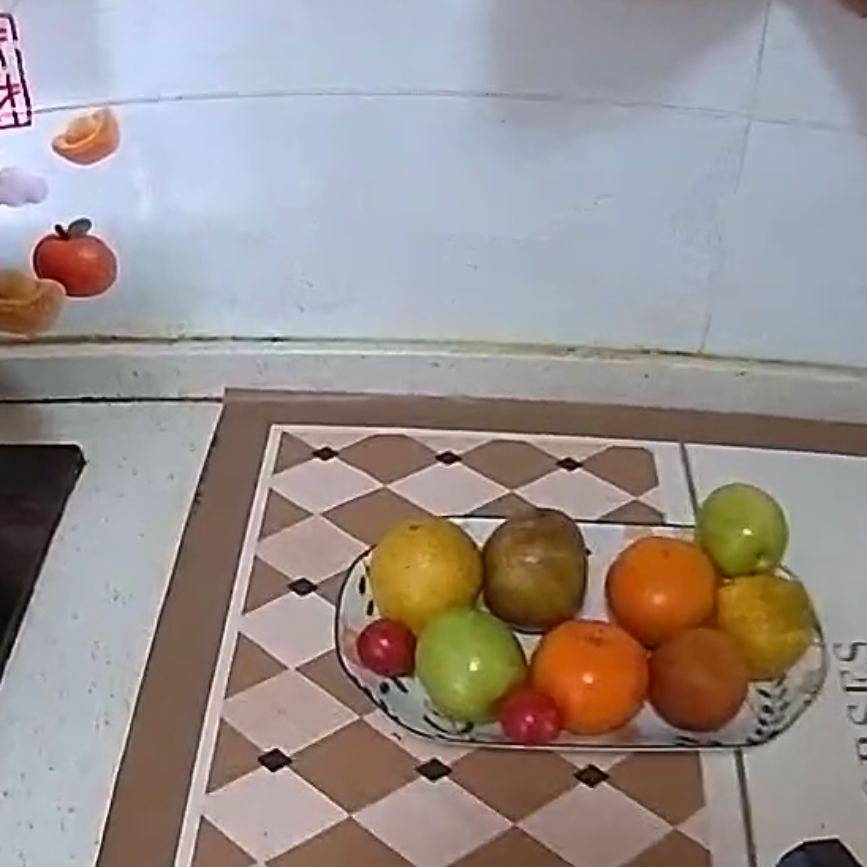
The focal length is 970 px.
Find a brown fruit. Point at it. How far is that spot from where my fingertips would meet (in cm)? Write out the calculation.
Where the fingertips would meet: at (365, 816), depth: about 13.1 cm
Brown fruit: at (696, 676), depth: about 46.1 cm
Ahead = object depth - fingertip depth = 46.1 - 13.1 = 33.0 cm
Right of the fingertips: about 16.4 cm
Down from the fingertips: about 2.1 cm
Distance = sqrt(ahead^2 + right^2 + down^2) = sqrt(33.0^2 + 16.4^2 + 2.1^2) = 36.9 cm
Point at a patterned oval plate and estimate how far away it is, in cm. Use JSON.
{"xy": [776, 704], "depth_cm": 49.1}
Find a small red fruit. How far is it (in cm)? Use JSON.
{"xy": [380, 647], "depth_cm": 50.1}
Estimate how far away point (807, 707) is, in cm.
50.7
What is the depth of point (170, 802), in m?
0.483
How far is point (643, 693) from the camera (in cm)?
47.2
